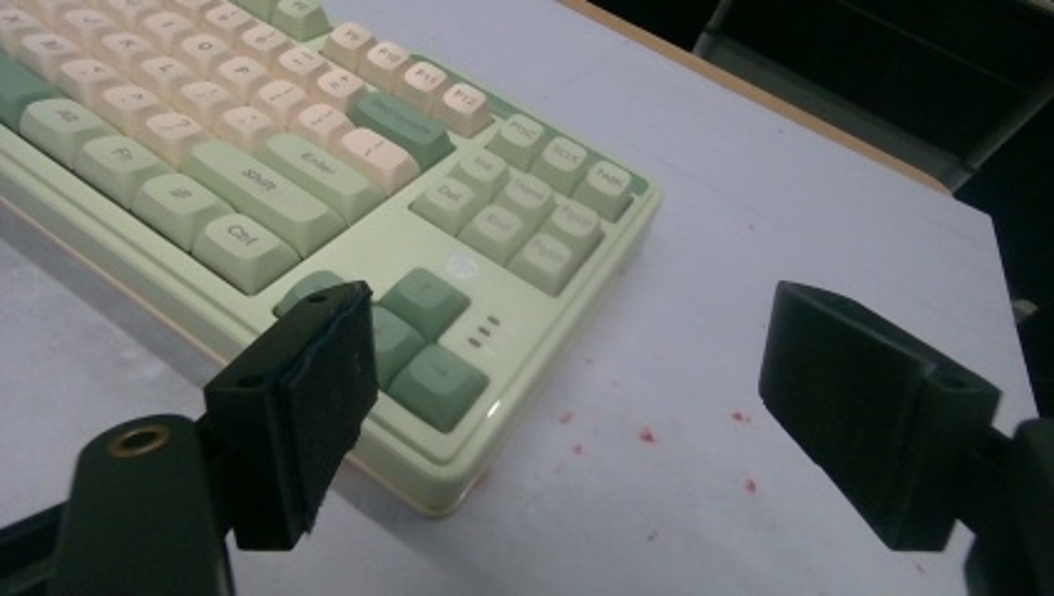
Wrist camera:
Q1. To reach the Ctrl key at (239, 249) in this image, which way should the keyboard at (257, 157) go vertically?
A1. down

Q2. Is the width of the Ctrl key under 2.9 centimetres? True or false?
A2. True

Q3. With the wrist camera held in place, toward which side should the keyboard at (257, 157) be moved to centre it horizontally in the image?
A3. right

